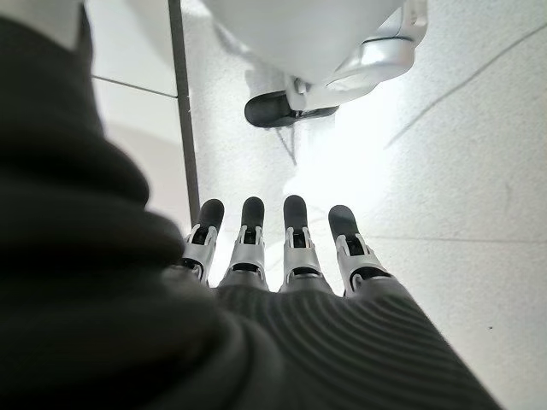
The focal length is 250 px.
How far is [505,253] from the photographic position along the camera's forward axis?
0.480 metres

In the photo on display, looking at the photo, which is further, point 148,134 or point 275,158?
point 275,158

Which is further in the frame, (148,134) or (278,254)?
(278,254)

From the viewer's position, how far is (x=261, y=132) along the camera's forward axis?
1.772ft

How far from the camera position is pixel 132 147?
14.31 inches

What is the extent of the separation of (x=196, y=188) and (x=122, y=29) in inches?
12.61

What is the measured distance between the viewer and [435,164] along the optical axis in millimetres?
479

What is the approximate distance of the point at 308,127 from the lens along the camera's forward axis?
0.519 m

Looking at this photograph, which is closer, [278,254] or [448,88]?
[448,88]

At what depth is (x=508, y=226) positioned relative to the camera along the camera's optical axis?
46.9cm

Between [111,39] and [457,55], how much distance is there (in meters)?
0.545

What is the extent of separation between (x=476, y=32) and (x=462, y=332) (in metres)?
0.581

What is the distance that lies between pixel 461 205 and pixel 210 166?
0.515 metres

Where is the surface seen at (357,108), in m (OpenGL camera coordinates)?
(0.207, 0.193, -0.489)

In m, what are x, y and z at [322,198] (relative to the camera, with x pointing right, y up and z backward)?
(0.156, 0.019, -0.548)

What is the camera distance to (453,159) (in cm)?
46.9

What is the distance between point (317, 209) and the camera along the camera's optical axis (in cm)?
55.6

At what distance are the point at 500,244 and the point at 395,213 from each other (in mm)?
197

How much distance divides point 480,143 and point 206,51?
551 millimetres

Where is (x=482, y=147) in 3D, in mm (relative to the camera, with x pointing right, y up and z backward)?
(418, 109, -451)

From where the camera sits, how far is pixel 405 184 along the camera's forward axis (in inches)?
19.82
